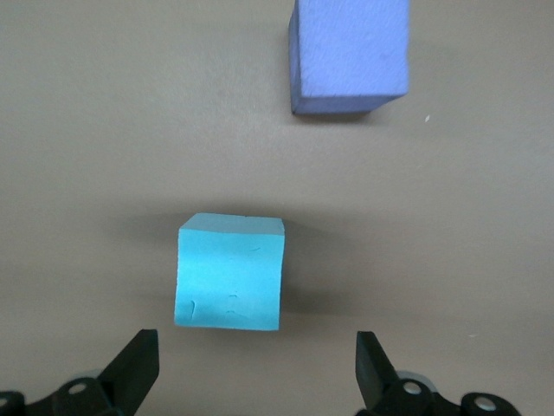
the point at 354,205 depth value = 25 cm
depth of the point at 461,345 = 28 cm
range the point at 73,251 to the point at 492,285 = 33 cm
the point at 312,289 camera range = 26 cm
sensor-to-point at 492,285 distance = 27 cm
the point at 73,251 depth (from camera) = 25 cm
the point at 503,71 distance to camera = 24 cm
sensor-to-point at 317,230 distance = 26 cm
